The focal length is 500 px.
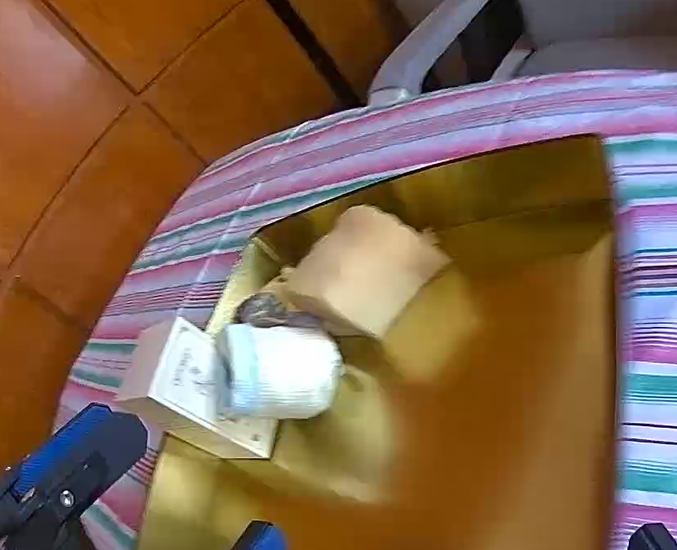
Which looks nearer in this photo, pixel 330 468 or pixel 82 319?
pixel 330 468

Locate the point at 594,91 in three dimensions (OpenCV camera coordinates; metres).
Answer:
(0.181, -0.149, 0.326)

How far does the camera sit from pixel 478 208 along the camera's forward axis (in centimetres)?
29.4

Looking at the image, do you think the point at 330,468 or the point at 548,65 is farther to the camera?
the point at 548,65

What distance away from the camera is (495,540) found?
0.566ft

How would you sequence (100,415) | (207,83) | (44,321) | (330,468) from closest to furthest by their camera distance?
(100,415), (330,468), (44,321), (207,83)

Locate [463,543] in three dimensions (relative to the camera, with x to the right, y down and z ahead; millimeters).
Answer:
(49, 110, 179)

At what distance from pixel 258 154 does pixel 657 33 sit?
2.109ft

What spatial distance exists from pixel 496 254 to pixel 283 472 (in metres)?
0.171

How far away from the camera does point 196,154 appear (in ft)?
2.909

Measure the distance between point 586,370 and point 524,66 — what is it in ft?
2.400

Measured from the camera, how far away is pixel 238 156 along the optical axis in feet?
2.076

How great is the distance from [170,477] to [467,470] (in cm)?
19.0

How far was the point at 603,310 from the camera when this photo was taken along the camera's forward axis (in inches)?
8.28

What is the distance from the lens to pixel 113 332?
54.4cm

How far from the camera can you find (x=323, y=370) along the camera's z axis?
0.910ft

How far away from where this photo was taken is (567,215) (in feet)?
0.854

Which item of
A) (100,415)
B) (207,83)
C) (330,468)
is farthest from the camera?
(207,83)

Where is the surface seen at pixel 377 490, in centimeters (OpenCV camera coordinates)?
(1.6, 10.2, 22.1)

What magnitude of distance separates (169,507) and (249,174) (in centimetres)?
38.3

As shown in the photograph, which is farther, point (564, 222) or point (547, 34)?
point (547, 34)

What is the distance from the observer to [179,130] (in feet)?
2.811

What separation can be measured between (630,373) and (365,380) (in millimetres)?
140
